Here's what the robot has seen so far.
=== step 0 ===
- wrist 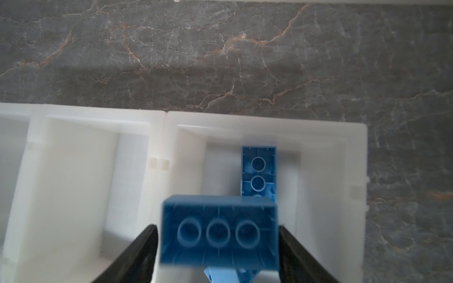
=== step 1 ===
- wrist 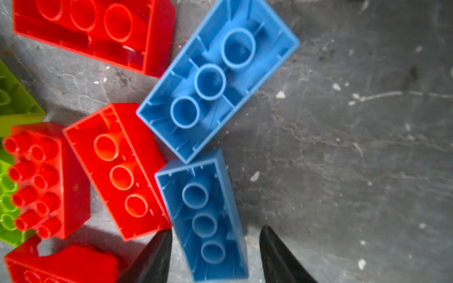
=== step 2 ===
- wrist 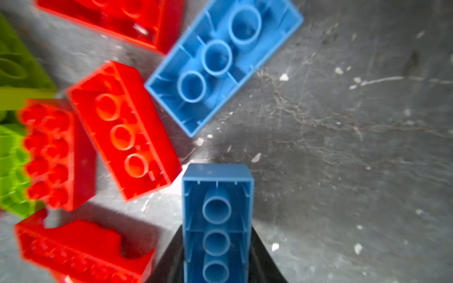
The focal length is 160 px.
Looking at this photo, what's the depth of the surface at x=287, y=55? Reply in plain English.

The surface at x=287, y=55 has a depth from the camera of 8.6 cm.

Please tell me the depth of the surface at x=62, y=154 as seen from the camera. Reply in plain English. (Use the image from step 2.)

The surface at x=62, y=154 sits 9.0 cm from the camera.

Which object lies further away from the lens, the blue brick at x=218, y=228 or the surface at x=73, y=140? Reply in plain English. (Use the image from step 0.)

Of the blue brick at x=218, y=228 and the surface at x=73, y=140, the more remote from the camera is the surface at x=73, y=140.

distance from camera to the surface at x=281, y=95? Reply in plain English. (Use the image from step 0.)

Along the camera's viewing axis, the surface at x=281, y=95 is 17.6 cm out.

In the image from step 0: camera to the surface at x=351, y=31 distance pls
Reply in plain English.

In camera coordinates, the surface at x=351, y=31 has a depth of 17.3 cm.

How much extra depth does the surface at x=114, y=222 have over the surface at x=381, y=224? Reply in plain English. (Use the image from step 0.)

Behind the surface at x=381, y=224, at a greater camera distance, sits the surface at x=114, y=222, by 3.6 cm.

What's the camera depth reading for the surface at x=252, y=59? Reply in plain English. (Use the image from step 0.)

The distance from the camera to the surface at x=252, y=59 is 18.6 cm.

